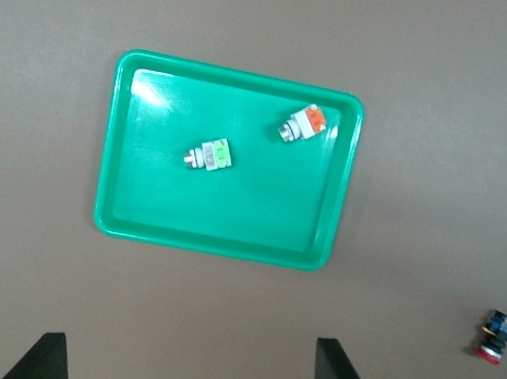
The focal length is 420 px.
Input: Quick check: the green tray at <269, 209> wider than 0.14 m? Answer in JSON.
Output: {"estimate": true}
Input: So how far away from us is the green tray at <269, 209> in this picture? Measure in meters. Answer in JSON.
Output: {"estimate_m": 0.618}
